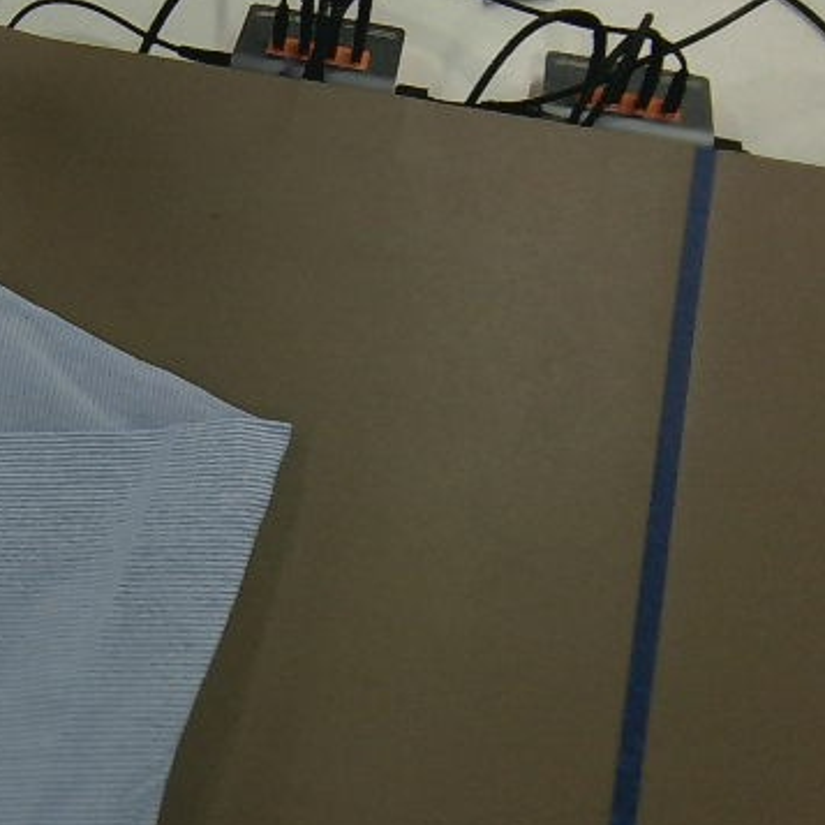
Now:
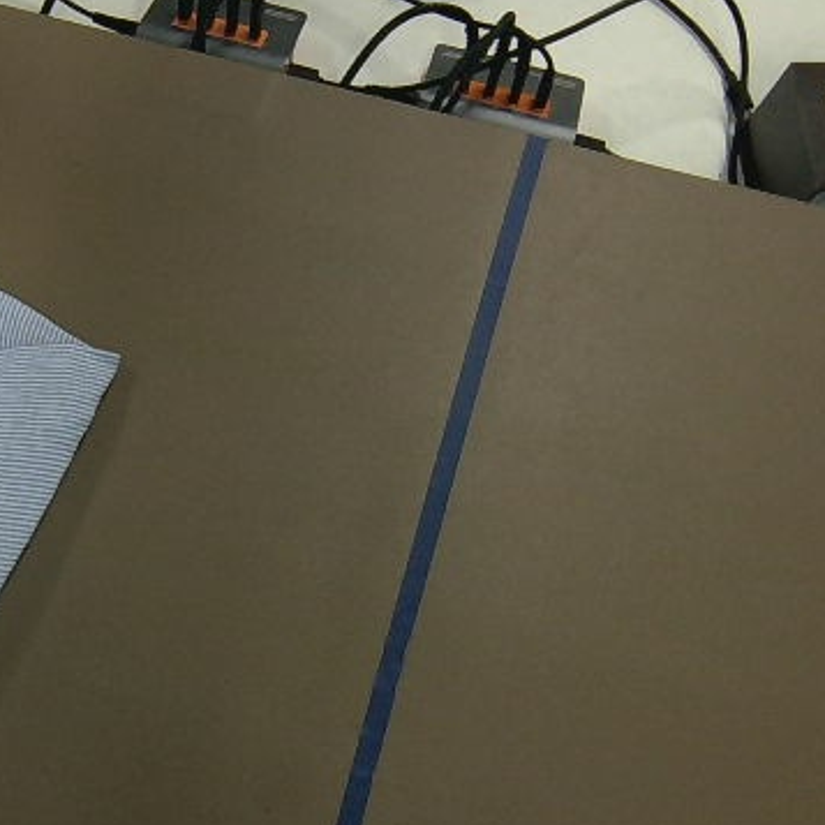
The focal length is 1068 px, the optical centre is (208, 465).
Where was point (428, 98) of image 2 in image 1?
[559, 111]
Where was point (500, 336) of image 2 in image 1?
[697, 368]
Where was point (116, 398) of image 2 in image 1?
[292, 472]
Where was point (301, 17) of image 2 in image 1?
[399, 33]
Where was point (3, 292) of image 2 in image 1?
[148, 363]
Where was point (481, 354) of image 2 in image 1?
[680, 390]
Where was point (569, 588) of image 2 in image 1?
[815, 641]
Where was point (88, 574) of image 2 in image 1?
[286, 671]
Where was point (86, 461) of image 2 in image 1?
[265, 544]
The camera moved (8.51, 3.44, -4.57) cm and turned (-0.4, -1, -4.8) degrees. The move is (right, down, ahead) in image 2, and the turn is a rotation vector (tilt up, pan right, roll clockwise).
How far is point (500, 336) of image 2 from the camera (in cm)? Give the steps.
Match in image 1: (697, 368)
Lens distortion: small
Without the rotation = (697, 368) rotated by (0.4, 1, 4.8) degrees = (727, 402)
Shift in x = 727 - 500 = 227 px
Pixels from centre = 727 - 208 = 519 px
Depth = (focal length × move right - pixels from centre × move ahead) / shift = (1068 × 8.51 - 519 × (-4.57)) / 227 = (9088.68 - (-2371.83)) / 227 = 11460.51 / 227 = 50.5 cm
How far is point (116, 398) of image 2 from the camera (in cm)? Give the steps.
Match in image 1: (292, 472)
Lens distortion: small
Without the rotation = (292, 472) rotated by (0.4, 1, 4.8) degrees = (310, 472)
Shift in x = 310 - 116 = 194 px
Pixels from centre = 310 - 208 = 102 px
Depth = (focal length × move right - pixels from centre × move ahead) / shift = (1068 × 8.51 - 102 × (-4.57)) / 194 = (9088.68 - (-466.14)) / 194 = 9554.82 / 194 = 49.3 cm
